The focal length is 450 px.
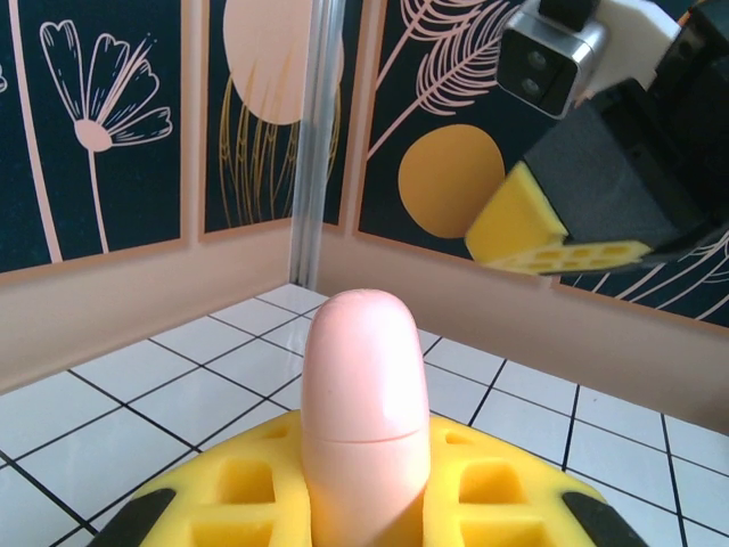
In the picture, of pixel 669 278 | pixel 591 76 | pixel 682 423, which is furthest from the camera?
pixel 669 278

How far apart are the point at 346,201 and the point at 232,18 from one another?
336 millimetres

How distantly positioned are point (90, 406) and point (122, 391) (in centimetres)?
3.4

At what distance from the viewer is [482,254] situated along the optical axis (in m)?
0.182

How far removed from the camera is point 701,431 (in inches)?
21.40

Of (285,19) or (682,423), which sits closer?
(682,423)

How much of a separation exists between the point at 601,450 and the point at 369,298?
516 millimetres

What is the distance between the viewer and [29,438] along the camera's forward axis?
0.394 meters

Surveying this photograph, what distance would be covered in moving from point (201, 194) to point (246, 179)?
9.3 cm

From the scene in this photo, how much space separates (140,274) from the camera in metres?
0.583

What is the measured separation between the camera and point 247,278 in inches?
30.35

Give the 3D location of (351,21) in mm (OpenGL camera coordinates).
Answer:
(-18, 419, -737)

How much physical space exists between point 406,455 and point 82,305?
1.868 ft

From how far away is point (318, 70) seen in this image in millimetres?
762

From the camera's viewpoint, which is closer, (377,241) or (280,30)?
(280,30)

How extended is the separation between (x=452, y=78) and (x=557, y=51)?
0.537m

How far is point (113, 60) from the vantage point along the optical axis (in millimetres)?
482

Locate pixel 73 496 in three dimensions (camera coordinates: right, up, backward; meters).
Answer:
(-0.223, -0.170, -0.344)

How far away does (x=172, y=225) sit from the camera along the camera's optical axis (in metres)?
0.607

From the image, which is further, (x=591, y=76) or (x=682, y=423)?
(x=682, y=423)

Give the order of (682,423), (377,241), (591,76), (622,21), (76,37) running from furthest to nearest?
1. (377,241)
2. (682,423)
3. (76,37)
4. (591,76)
5. (622,21)

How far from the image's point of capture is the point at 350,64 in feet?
2.484

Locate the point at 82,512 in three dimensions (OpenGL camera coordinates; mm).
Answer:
(-209, -176, -333)
